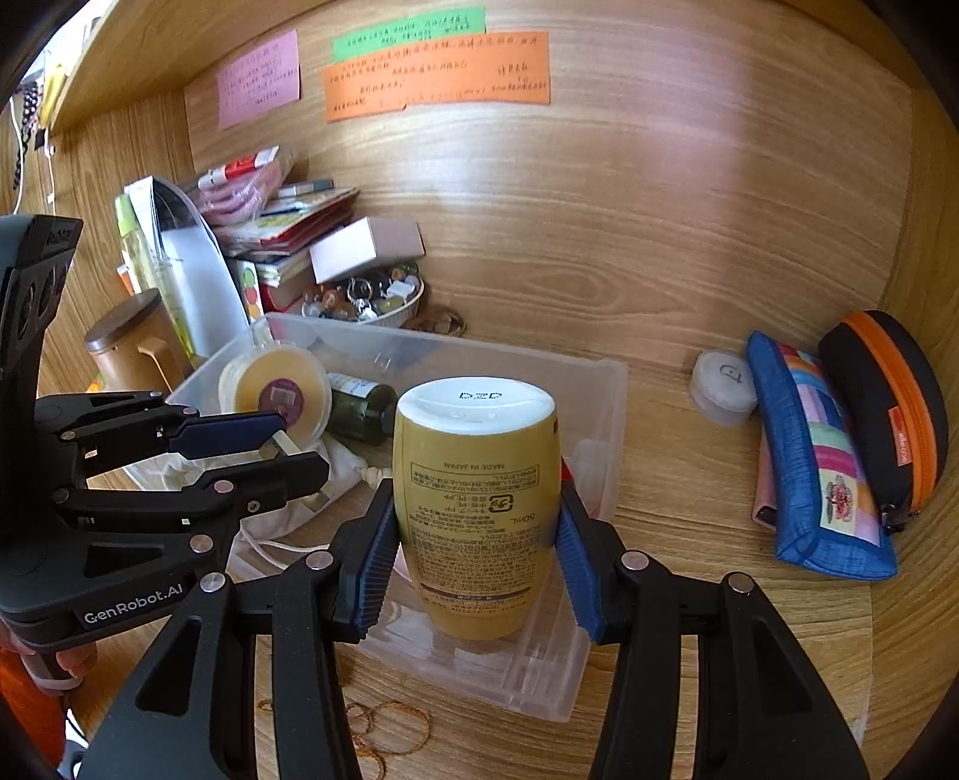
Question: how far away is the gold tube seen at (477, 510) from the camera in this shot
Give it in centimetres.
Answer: 8.9 cm

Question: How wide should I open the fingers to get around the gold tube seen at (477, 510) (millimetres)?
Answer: 46 mm

